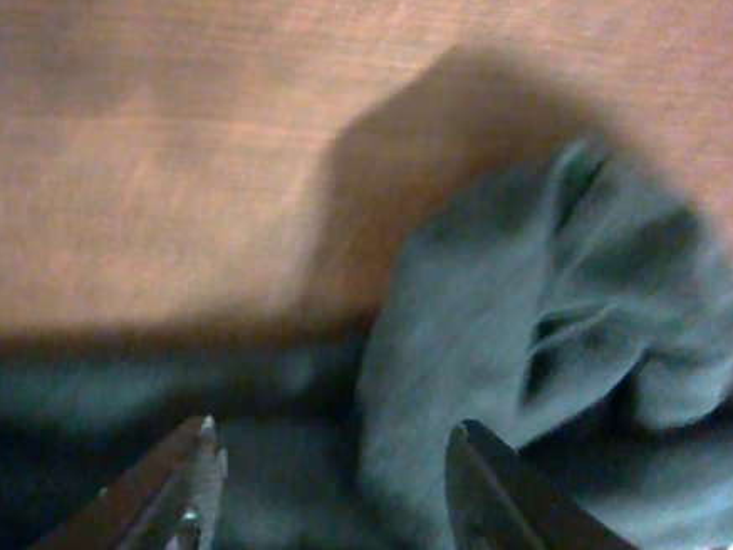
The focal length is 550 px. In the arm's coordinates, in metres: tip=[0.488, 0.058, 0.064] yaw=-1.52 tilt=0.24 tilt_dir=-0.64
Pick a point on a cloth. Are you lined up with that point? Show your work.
Cloth: pixel (561, 331)
Where the gripper would land: (295, 308)
Error right in the picture: about 0.069 m
Error up in the picture: about -0.001 m
Picture right, in the arm's axes = (cos(yaw), sin(yaw)) = (cos(-1.52), sin(-1.52)) = (0.051, -0.999)
Picture up, in the arm's axes = (-sin(yaw), cos(yaw)) = (0.999, 0.051)
Move = error right * picture right + error up * picture up = 0.069 * (0.051, -0.999) + (-0.001) * (0.999, 0.051) = (0.003, -0.069) m
Target = tip + move = (0.488, 0.058) + (0.003, -0.069) = (0.491, -0.011) m
Distance to move = sqrt(0.003^2 + (-0.069)^2) = 0.069 m
Lined up (within 0.02 m)? 0.069 >= 0.02, so no
